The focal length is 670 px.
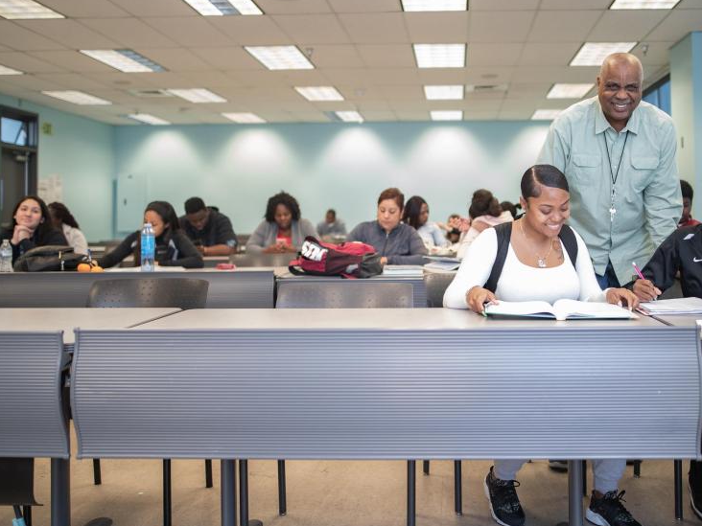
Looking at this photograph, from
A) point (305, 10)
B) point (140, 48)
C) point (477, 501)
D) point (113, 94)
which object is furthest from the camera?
point (113, 94)

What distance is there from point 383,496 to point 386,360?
1.14 metres

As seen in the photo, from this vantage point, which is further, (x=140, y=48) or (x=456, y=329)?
(x=140, y=48)

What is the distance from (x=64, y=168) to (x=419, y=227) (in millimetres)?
8066

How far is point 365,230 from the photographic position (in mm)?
4716

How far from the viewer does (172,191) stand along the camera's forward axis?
13.4 m

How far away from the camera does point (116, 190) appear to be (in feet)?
44.2

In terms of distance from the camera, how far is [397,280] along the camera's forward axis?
327 cm

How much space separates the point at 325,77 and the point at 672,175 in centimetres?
682

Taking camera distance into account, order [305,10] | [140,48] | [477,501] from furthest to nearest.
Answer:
[140,48]
[305,10]
[477,501]

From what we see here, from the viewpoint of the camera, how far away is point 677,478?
2251 millimetres

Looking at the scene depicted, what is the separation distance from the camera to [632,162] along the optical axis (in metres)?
2.52

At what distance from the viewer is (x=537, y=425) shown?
60.8 inches

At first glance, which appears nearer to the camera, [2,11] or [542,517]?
[542,517]

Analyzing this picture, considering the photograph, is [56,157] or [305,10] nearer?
[305,10]

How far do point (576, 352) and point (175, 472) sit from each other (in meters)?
1.95

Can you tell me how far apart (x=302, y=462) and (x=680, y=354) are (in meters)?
1.85

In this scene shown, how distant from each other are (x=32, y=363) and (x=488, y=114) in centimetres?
1087

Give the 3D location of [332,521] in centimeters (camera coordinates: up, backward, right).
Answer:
(-89, -231, -6)

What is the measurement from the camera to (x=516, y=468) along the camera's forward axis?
227 cm

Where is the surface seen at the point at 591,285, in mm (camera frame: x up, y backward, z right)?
(-75, -2137, 781)

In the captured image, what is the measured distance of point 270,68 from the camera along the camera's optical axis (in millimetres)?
8378

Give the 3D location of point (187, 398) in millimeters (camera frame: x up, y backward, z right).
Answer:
(-325, -1633, -391)
